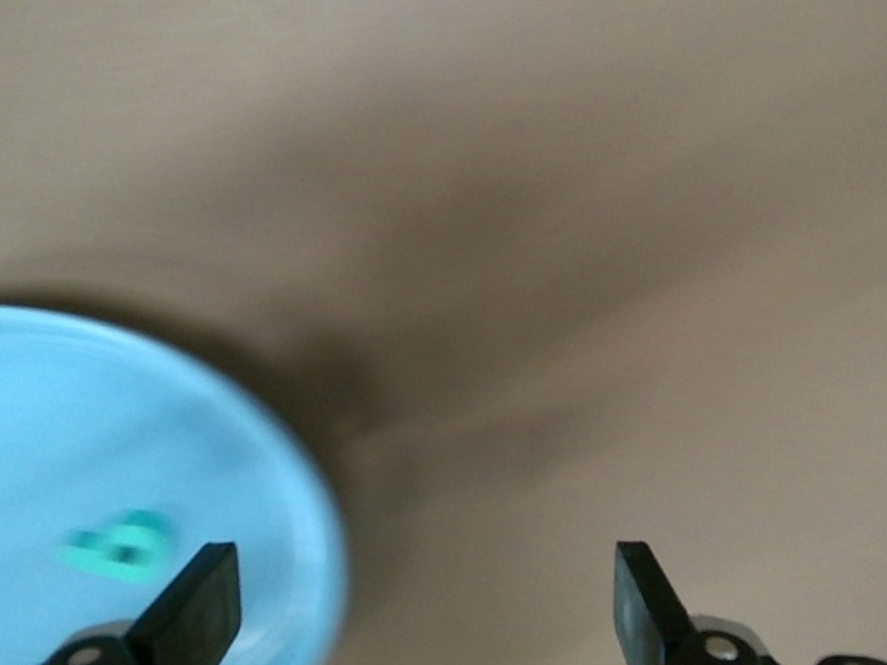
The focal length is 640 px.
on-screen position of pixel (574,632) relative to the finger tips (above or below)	Below
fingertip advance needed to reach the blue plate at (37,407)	40 mm
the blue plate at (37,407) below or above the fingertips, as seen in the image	Above
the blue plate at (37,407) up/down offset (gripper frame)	29 mm up
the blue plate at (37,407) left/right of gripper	Left
